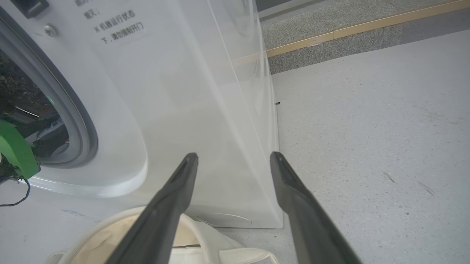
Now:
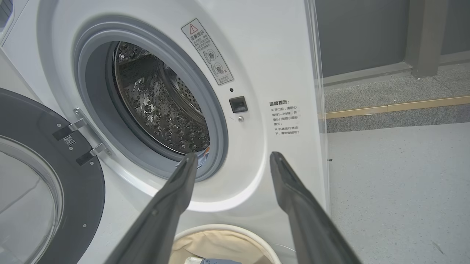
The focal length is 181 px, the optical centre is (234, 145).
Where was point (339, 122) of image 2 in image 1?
[285, 59]
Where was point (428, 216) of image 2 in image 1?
[377, 146]
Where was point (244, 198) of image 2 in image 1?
[144, 170]
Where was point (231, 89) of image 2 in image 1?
out of view
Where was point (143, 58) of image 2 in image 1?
out of view
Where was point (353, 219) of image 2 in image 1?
[304, 162]
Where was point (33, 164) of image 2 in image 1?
out of view
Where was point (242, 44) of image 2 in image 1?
out of view
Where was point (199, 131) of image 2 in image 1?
hidden
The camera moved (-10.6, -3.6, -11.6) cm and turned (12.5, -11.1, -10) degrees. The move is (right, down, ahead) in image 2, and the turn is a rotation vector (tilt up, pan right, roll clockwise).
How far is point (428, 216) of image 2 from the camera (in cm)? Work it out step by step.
Same point in image 1: (377, 146)
Lens distortion: too large to triangulate
Depth by eye ≈ 51.7 cm
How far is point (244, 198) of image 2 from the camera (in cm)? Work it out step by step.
Same point in image 1: (144, 170)
Lens distortion: small
With the camera's turn undone = (144, 170) rotated by (-12.5, 11.1, 10) degrees = (175, 196)
Parallax in x = 175 - 244 = -69 px
Pixels from centre = 175 - 234 = -59 px
Depth = (focal length · move right - pixels from centre · move ahead) / parallax = (181 · (-10.6) - (-59) · (-11.6)) / (-69) = (-1918.6 - 684.4) / (-69) = -2603 / (-69) = 37.7 cm
